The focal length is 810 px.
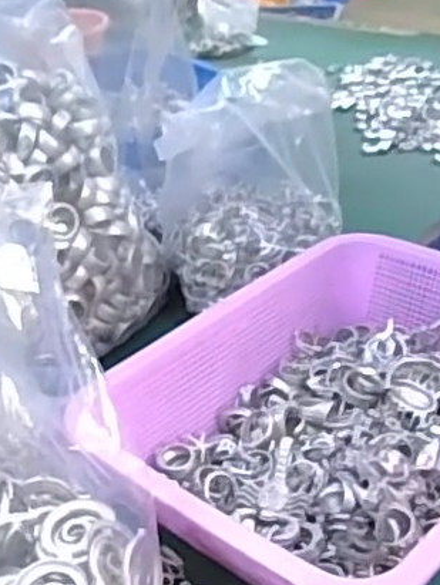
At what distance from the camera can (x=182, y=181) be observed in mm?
642

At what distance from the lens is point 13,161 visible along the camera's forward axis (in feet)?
1.79

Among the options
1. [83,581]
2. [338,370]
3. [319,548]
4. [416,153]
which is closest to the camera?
[83,581]

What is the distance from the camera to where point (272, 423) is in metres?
0.51

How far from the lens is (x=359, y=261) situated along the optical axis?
24.29 inches

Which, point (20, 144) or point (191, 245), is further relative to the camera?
point (191, 245)

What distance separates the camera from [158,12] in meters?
1.38

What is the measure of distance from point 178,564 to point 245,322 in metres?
0.18

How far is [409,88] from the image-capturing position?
109.3 cm

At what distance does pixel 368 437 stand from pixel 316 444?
3.2cm

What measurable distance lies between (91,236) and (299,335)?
6.46 inches

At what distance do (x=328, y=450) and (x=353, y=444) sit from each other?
0.057 ft

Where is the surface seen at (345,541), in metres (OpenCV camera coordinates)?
(0.067, 0.134, 0.430)

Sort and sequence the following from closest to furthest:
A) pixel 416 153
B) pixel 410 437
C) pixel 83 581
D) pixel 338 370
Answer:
pixel 83 581 < pixel 410 437 < pixel 338 370 < pixel 416 153

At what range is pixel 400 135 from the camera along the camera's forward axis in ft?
3.18

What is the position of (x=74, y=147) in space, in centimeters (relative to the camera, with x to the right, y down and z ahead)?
(-10.1, -10.0, 57.5)

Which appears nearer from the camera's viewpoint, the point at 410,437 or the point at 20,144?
the point at 410,437

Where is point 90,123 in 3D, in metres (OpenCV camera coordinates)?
(-0.092, -0.119, 0.590)

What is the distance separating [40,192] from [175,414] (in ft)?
0.58

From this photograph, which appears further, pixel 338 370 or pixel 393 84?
pixel 393 84

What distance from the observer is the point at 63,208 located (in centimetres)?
55.6

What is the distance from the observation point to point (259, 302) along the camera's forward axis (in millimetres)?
563

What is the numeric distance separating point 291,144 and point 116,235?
153 mm
